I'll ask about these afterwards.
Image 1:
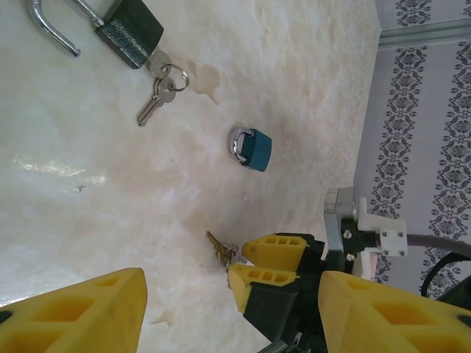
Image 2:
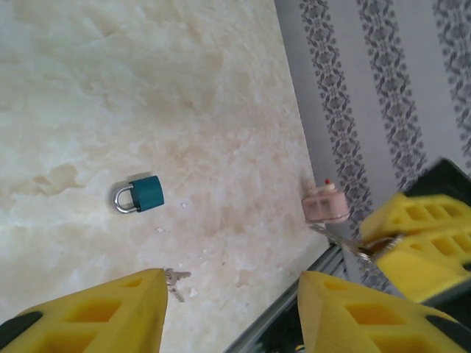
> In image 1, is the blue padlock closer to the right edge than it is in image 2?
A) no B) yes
B
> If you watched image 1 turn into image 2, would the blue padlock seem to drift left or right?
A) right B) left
B
